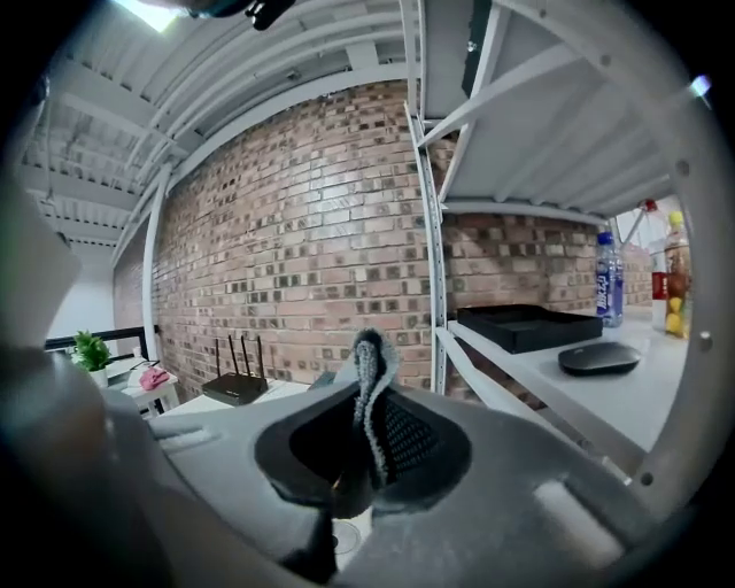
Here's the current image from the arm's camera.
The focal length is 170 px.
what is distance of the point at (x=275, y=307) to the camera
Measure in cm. 70.3 centimeters
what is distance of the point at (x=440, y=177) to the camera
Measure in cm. 56.7 centimeters
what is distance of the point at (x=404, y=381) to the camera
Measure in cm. 60.8 centimeters
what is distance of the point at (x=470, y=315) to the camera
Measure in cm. 38.6 centimeters
